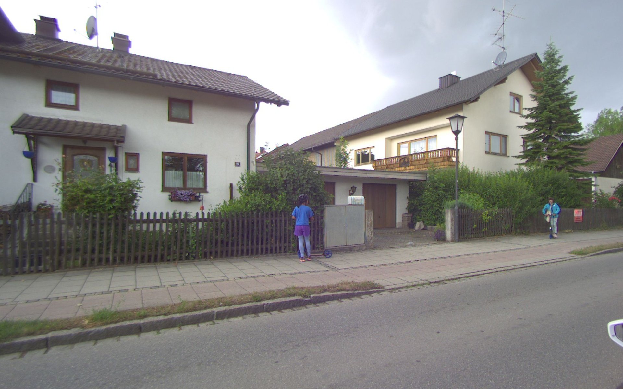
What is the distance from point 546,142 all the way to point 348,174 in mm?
11956

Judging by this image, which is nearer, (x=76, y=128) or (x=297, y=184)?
(x=297, y=184)

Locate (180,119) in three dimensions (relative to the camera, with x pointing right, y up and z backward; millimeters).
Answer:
(-4552, 2547, -10926)

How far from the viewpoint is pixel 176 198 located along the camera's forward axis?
10.7 m

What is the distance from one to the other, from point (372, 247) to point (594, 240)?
7.86 meters

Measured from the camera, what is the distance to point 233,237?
7380 mm

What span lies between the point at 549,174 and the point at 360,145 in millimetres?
13375

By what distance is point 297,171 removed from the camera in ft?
27.3

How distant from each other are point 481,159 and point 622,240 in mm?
9076

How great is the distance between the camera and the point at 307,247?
755 centimetres

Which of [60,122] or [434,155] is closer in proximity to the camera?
[60,122]

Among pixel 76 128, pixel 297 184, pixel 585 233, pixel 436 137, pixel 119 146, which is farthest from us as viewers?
pixel 436 137

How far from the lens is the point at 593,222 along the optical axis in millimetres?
16760

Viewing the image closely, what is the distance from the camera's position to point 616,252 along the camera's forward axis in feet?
30.5

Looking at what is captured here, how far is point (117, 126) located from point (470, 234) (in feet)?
40.4

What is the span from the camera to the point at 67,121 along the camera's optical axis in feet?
29.7

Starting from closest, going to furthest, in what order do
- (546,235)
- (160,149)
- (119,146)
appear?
1. (119,146)
2. (160,149)
3. (546,235)

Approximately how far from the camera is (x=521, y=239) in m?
11.3

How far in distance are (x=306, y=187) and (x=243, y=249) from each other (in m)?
2.16

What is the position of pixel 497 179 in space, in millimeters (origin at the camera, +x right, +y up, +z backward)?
(7740, 720, -13447)

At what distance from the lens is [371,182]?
1674 cm

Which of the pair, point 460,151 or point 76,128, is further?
point 460,151

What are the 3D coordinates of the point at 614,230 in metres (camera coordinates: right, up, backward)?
(13.69, -1.50, -14.58)
